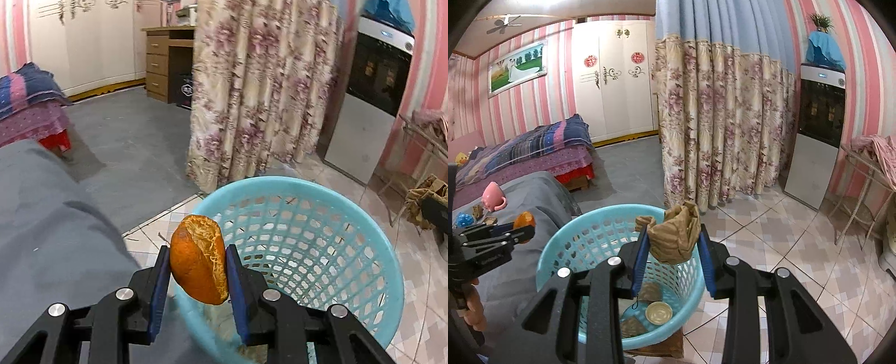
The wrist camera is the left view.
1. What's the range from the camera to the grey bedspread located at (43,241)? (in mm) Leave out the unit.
171
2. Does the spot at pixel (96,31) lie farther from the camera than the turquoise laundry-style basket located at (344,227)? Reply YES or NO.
YES
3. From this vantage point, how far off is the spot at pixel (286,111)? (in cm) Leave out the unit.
107.5
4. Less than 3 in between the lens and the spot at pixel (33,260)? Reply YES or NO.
NO
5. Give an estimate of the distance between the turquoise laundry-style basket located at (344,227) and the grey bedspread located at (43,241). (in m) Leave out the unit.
0.368
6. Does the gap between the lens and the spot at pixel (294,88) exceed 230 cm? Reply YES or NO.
NO
